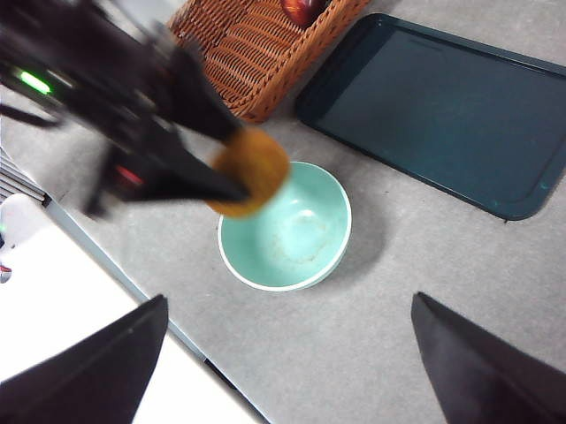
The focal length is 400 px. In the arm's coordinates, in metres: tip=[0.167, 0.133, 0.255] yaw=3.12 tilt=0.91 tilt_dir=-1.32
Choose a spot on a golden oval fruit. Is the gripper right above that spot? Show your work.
Golden oval fruit: pixel (251, 170)
Spot straight below the gripper: (384, 381)
Offset right in the picture ≈ -0.055 m
Offset up in the picture ≈ 0.114 m
Picture right, in the arm's axes = (cos(yaw), sin(yaw)) = (cos(3.12), sin(3.12)) = (-1.000, 0.022)
Picture up, in the arm's axes = (-sin(yaw), cos(yaw)) = (-0.022, -1.000)
Move = offset right · picture right + offset up · picture up = -0.055 · (-1.000, 0.022) + 0.114 · (-0.022, -1.000) = (0.052, -0.115) m
Goal = tip + move = (0.167, 0.133) + (0.052, -0.115) = (0.219, 0.018) m
Length of the move = √(0.052² + (-0.115)²) = 0.126 m
Lined up (within 0.02 m)? 0.126 ≥ 0.02, so no
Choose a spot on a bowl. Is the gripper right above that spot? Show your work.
Bowl: pixel (286, 229)
Spot straight below the gripper: (384, 381)
Offset right in the picture ≈ -0.079 m
Offset up in the picture ≈ 0.140 m
Picture right, in the arm's axes = (cos(yaw), sin(yaw)) = (cos(3.12), sin(3.12)) = (-1.000, 0.022)
Picture up, in the arm's axes = (-sin(yaw), cos(yaw)) = (-0.022, -1.000)
Move = offset right · picture right + offset up · picture up = -0.079 · (-1.000, 0.022) + 0.140 · (-0.022, -1.000) = (0.076, -0.142) m
Goal = tip + move = (0.167, 0.133) + (0.076, -0.142) = (0.243, -0.009) m
Length of the move = √(0.076² + (-0.142)²) = 0.161 m
Lined up (within 0.02 m)? 0.161 ≥ 0.02, so no
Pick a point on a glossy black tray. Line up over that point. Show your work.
Glossy black tray: pixel (442, 106)
Spot straight below the gripper: (384, 381)
Offset right in the picture ≈ 0.085 m
Offset up in the picture ≈ 0.250 m
Picture right, in the arm's axes = (cos(yaw), sin(yaw)) = (cos(3.12), sin(3.12)) = (-1.000, 0.022)
Picture up, in the arm's axes = (-sin(yaw), cos(yaw)) = (-0.022, -1.000)
Move = offset right · picture right + offset up · picture up = 0.085 · (-1.000, 0.022) + 0.250 · (-0.022, -1.000) = (-0.091, -0.248) m
Goal = tip + move = (0.167, 0.133) + (-0.091, -0.248) = (0.076, -0.115) m
Length of the move = √((-0.091)² + (-0.248)²) = 0.264 m
Lined up to begin with (within 0.02 m)? 0.264 ≥ 0.02, so no
